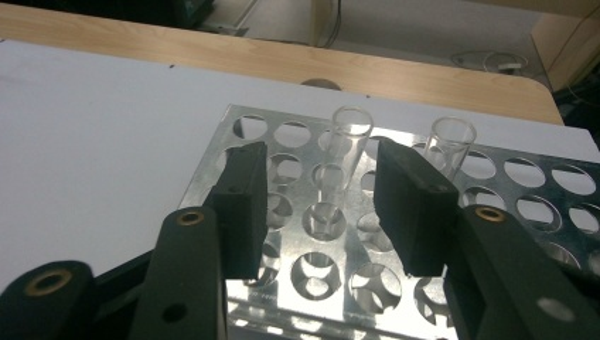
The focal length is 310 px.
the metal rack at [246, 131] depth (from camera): 16 centimetres
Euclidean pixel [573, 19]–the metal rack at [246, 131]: 180 centimetres
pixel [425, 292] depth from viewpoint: 11 centimetres
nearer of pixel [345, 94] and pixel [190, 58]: pixel [345, 94]
